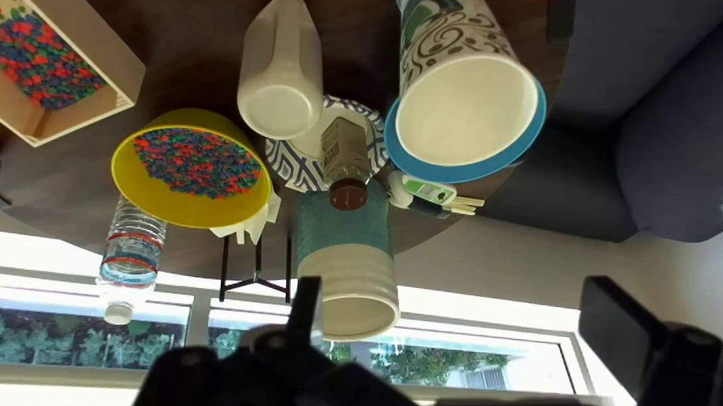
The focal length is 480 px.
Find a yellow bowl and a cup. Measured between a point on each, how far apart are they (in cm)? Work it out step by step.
Yellow bowl: at (189, 211), depth ~ 62.5 cm
Cup: at (344, 250), depth ~ 57.4 cm
Gap across the image ~ 20.8 cm
Depth gap = 62.5 - 57.4 = 5.1 cm
Total distance = sqrt(gap across the image**2 + depth gap**2) = sqrt(20.8**2 + 5.1**2) = 21.4 cm
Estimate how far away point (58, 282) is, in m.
1.076
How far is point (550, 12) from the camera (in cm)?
49.6
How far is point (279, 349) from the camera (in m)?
0.112
